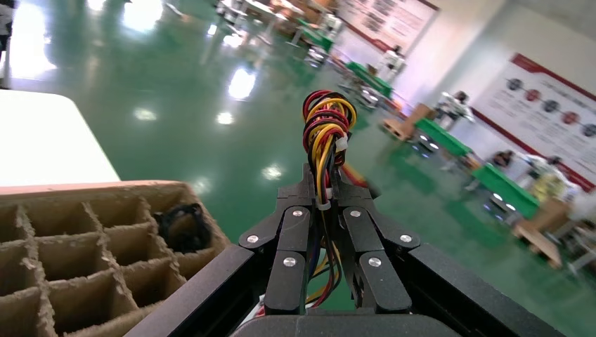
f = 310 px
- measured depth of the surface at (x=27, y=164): 32.3 inches
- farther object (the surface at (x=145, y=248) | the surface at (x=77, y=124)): the surface at (x=77, y=124)
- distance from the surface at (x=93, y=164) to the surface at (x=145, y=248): 20.0 inches
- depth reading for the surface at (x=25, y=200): 19.4 inches
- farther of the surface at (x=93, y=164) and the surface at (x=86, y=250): the surface at (x=93, y=164)
